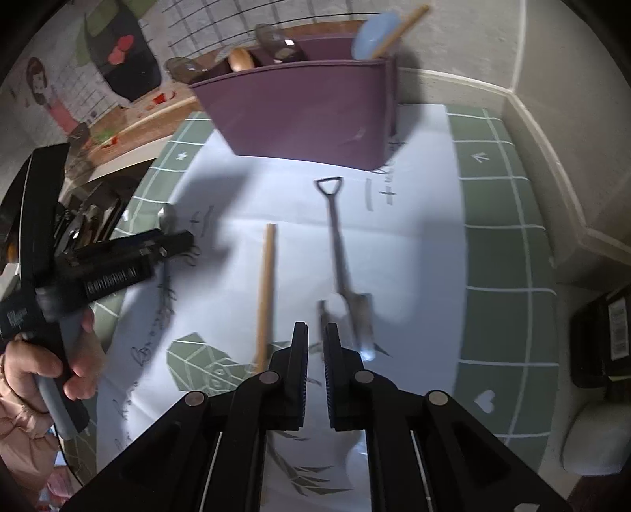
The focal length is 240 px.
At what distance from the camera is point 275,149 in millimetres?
219

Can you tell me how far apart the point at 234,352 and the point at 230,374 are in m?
0.02

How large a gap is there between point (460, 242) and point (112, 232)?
403 mm

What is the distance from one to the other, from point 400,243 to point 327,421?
128 millimetres

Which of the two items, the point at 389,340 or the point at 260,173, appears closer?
the point at 389,340

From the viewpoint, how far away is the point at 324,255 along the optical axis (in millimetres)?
172

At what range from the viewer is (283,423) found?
0.07 m

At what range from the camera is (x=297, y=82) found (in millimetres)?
136

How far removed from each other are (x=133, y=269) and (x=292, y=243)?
0.375ft

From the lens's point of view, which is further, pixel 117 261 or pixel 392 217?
pixel 392 217

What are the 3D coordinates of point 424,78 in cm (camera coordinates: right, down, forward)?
(12.1, -20.8, 18.6)

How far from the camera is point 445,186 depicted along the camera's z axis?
0.560 ft

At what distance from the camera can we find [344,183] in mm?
197

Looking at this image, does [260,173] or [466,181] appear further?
[260,173]

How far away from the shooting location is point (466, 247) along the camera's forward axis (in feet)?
0.48

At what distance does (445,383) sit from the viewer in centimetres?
11.8

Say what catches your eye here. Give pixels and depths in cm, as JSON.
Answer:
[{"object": "shovel-shaped fork", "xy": [343, 268], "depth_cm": 16.4}, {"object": "purple caddy", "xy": [308, 114], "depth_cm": 16.4}]

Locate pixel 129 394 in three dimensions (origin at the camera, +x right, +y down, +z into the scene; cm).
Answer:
(-16.8, 11.5, 15.0)
